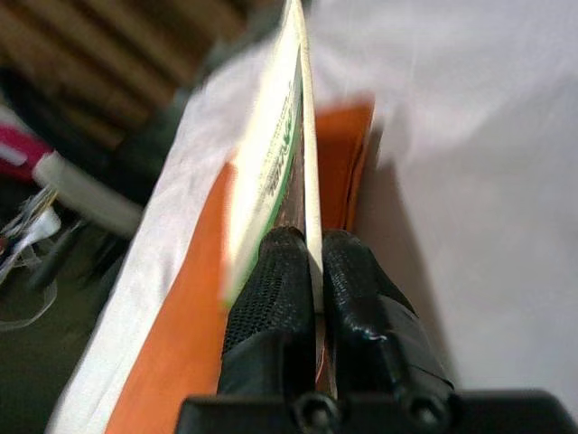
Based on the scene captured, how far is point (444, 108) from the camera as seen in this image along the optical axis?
0.362m

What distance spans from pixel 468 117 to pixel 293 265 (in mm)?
323

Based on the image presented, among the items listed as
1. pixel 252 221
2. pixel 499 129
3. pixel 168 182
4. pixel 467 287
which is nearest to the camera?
pixel 252 221

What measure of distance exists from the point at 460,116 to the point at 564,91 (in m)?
0.081

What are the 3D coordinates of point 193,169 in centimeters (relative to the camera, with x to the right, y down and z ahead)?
(-20.9, -10.0, 80.9)

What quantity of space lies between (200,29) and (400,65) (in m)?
0.613

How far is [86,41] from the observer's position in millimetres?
918

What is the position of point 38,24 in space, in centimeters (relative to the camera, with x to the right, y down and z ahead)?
(-63.5, -48.3, 92.8)

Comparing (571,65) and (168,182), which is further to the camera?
(168,182)

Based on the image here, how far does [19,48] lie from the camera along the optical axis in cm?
96.3

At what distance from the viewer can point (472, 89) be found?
34.8 cm

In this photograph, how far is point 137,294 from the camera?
0.672m

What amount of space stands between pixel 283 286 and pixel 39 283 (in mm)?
1090

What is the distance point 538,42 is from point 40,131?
3.370 feet

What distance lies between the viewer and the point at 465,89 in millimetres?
355

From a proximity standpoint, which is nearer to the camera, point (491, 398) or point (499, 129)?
point (491, 398)

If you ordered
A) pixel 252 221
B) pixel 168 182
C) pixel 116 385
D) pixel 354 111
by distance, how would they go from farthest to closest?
pixel 168 182 → pixel 116 385 → pixel 354 111 → pixel 252 221

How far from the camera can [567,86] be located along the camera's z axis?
27.8 centimetres

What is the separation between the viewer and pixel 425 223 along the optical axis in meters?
0.305

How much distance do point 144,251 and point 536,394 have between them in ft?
2.613

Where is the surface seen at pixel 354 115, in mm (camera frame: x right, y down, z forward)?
(67, -100, 368)

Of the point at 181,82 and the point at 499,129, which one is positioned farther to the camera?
the point at 181,82

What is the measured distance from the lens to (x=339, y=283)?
0.071 metres
